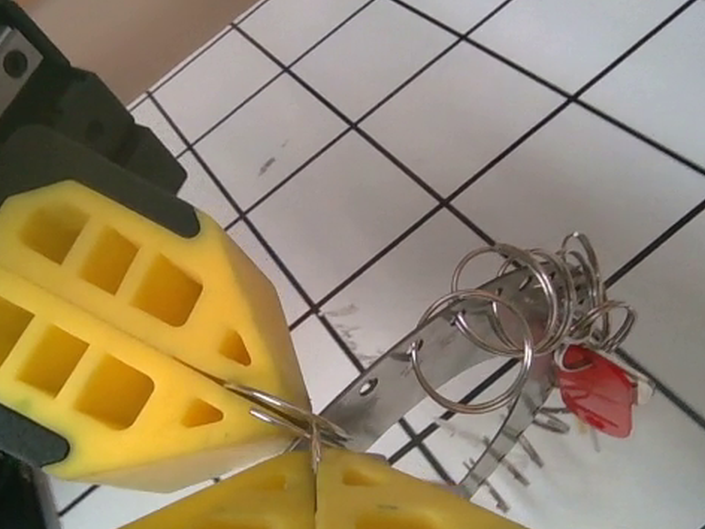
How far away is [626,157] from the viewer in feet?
1.10

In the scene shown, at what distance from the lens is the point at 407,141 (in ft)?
1.29

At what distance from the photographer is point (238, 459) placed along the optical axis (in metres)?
0.10

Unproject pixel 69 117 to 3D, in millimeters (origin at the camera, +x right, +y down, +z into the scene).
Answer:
(-69, -36, 138)

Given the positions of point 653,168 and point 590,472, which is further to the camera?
point 653,168

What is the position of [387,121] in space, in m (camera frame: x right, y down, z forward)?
(0.023, -0.098, 0.408)

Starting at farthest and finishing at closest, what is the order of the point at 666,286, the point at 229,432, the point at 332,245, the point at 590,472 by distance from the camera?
the point at 332,245
the point at 666,286
the point at 590,472
the point at 229,432

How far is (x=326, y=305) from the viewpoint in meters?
0.35

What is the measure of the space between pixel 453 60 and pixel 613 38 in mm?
99

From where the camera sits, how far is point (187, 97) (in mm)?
503

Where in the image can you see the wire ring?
(283, 416)

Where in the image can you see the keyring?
(469, 341)

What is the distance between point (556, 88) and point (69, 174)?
1.104 feet

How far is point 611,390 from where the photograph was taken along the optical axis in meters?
0.26

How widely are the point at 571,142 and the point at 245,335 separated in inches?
11.88

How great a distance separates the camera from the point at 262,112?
0.46m

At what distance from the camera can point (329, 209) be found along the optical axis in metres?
0.39

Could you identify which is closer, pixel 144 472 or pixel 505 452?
pixel 144 472

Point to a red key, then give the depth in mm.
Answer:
(595, 390), 264 mm

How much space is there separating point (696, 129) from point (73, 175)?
33.0cm
